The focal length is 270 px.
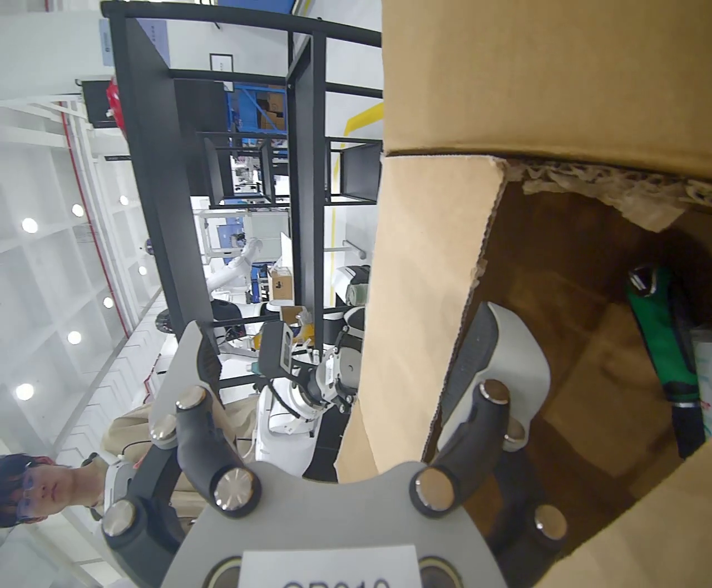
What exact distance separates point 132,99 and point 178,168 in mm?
269

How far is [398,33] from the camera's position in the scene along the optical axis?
0.118 metres

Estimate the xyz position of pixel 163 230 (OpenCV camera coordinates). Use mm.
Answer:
(-369, -131, 528)

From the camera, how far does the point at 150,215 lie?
0.500m

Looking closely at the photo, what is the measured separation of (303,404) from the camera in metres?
0.386

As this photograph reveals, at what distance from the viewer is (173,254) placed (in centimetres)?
58.2

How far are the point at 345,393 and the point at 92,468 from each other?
0.925 metres

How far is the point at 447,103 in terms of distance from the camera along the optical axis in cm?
10.2

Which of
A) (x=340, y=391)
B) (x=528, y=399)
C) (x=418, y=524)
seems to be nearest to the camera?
(x=418, y=524)

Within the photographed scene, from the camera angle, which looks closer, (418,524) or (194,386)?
(418,524)

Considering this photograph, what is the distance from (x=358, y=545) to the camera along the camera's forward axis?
0.048 meters

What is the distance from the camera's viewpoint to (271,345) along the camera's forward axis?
317mm

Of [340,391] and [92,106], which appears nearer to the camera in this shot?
[340,391]

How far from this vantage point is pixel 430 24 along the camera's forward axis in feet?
0.320

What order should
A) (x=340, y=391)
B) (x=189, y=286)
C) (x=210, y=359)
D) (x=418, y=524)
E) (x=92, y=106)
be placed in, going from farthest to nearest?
(x=92, y=106)
(x=189, y=286)
(x=340, y=391)
(x=210, y=359)
(x=418, y=524)

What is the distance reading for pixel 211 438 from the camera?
6.7 centimetres

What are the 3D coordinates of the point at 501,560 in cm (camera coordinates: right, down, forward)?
(3.6, 6.2, 5.9)

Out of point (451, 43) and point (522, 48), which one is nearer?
point (522, 48)

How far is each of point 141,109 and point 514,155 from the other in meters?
0.639

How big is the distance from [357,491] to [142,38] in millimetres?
771

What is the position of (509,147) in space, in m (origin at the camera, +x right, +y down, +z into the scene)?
(0.053, -0.049, 0.084)

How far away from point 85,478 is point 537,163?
1167 mm

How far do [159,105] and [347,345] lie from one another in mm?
669
